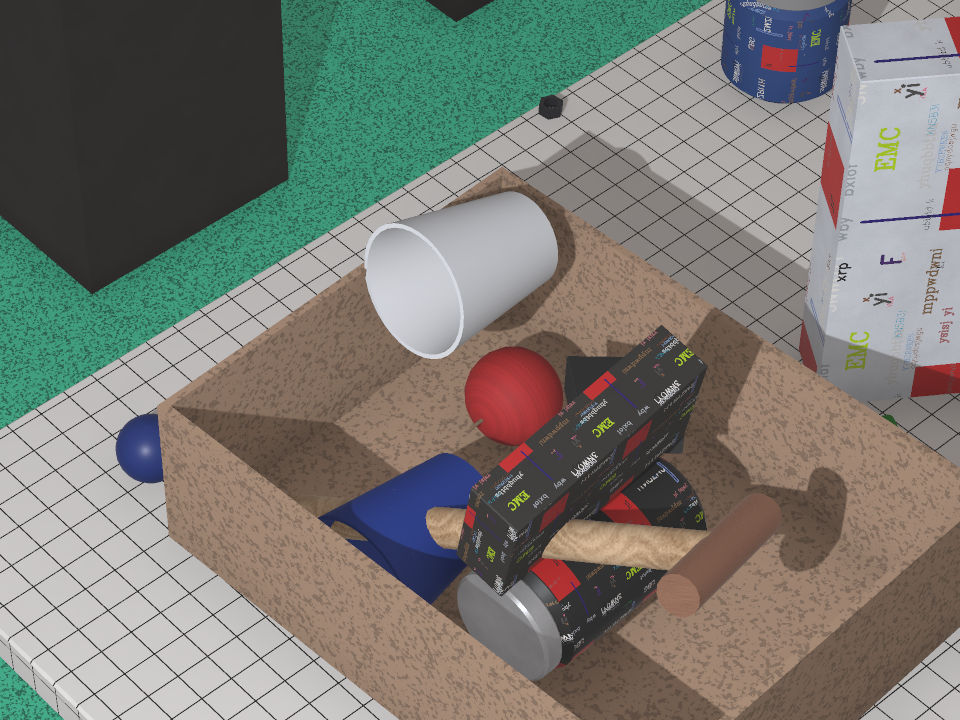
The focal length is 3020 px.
### The spot at pixel (845,23) or the cup at pixel (479,262): which one is farther away from the camera?
My answer is the spot at pixel (845,23).

### Depth estimate for the ball at pixel (141,449), please. In cm, please.
Around 190 cm.

### Which is nearer in depth, the nut at pixel (550,103) or the box at pixel (580,459)?
The box is closer.

### How much distance separates the camera from the spot at pixel (463,423), in cm?
Its depth is about 196 cm.

### I'm trying to tell which is farther from the camera, the spot at pixel (698,1) or the spot at pixel (313,485).
The spot at pixel (698,1).

